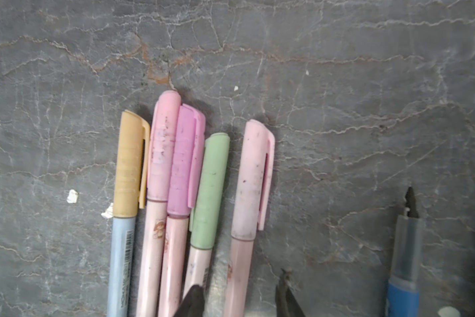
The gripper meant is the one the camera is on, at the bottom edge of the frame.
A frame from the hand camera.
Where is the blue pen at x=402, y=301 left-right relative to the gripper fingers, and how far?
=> 7.5 centimeters right
